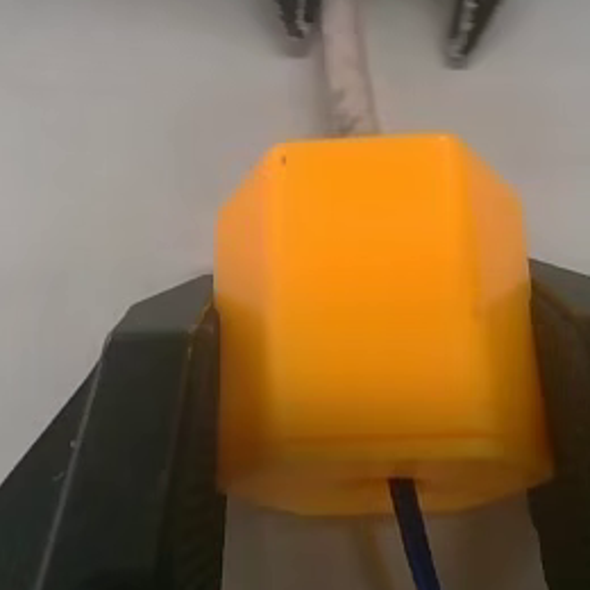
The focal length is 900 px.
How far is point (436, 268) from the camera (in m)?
0.079
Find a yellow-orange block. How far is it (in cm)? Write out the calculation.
Location: (368, 255)
Edges: (369, 140), (387, 509)
Size in pixels = sqrt((387 - 369)^2 + (509 - 140)^2) = 369 px
Actual size ≈ 3.5 cm
Distance from the camera = focal length * actual size / size in pixels = 900 * 3.5 / 369 = 8.5 cm
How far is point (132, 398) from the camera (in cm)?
6.9
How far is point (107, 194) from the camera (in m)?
0.110
